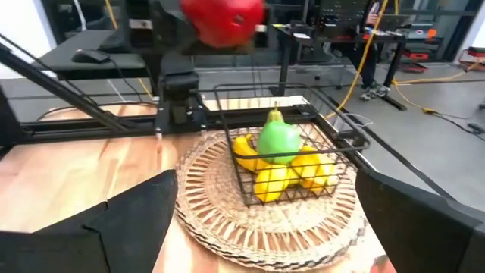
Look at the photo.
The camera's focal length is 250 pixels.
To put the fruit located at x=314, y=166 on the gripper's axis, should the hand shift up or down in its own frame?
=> Down.
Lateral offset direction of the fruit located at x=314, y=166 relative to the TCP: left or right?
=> Right.
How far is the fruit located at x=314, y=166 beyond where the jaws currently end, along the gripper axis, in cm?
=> 29.3 centimeters.
